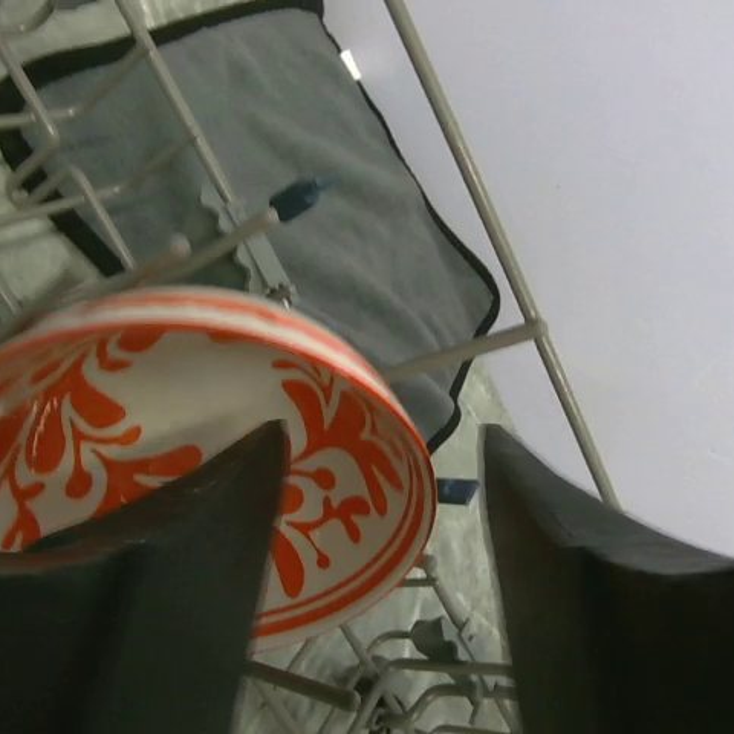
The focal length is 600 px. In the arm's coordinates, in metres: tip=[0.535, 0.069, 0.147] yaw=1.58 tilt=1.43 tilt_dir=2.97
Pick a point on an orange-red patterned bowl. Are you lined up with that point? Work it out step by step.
Orange-red patterned bowl: pixel (100, 405)
Spot straight below the gripper: (380, 438)
Offset right in the picture ≈ -0.043 m
Offset up in the picture ≈ 0.012 m
Picture right, in the arm's axes = (cos(yaw), sin(yaw)) = (cos(1.58), sin(1.58)) = (-0.009, 1.000)
Picture up, in the arm's axes = (-sin(yaw), cos(yaw)) = (-1.000, -0.009)
Move = offset right × picture right + offset up × picture up = -0.043 × (-0.009, 1.000) + 0.012 × (-1.000, -0.009) = (-0.012, -0.043) m
Goal = tip + move = (0.535, 0.069) + (-0.012, -0.043) = (0.523, 0.026) m
Length of the move = √((-0.012)² + (-0.043)²) = 0.045 m
Lined up (within 0.02 m)? 0.045 ≥ 0.02, so no
